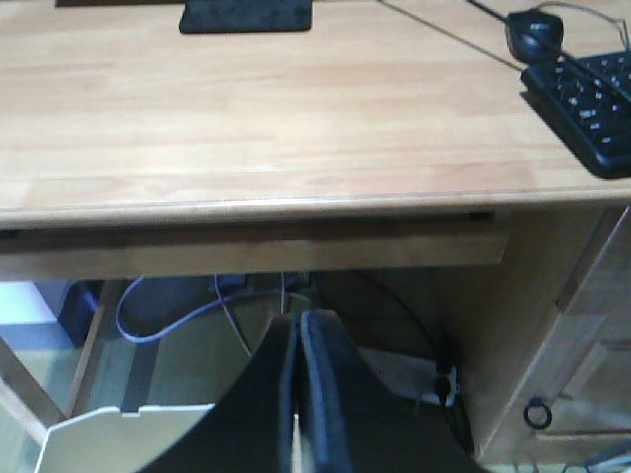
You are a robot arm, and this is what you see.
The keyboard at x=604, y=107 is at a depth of 0.518 meters.
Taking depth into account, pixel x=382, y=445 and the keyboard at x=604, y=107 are 0.540 meters apart.
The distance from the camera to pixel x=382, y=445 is 0.070 meters.
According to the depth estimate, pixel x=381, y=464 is 0.065 meters from the camera.
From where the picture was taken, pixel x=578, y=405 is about 0.868 meters away.
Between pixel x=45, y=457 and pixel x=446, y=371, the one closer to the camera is pixel x=45, y=457.
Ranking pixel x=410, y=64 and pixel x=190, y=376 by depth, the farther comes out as pixel x=190, y=376.
